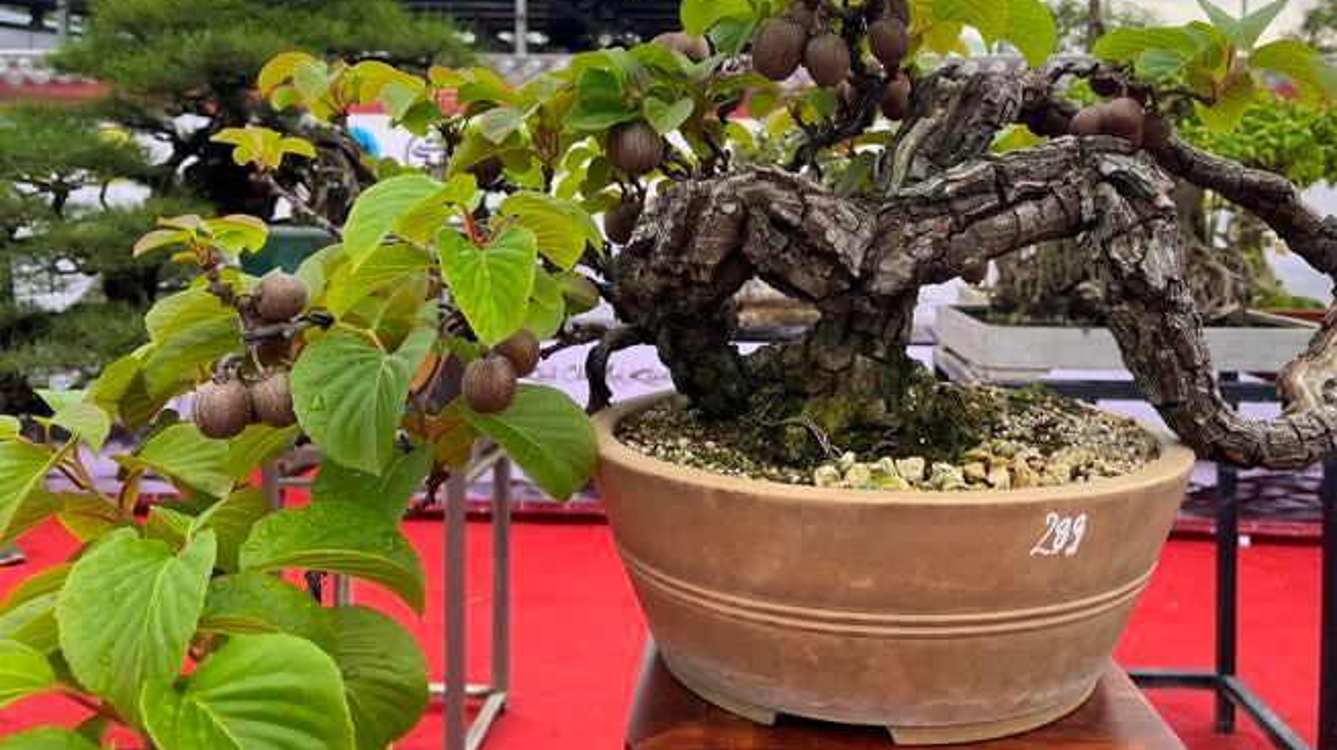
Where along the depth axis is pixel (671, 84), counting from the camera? 1216 millimeters
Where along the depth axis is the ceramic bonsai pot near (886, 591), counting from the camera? 1013 millimeters
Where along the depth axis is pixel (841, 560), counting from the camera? 1010 millimeters
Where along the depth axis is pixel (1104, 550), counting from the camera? 1047 millimeters
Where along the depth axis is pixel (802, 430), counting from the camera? 1185 millimeters
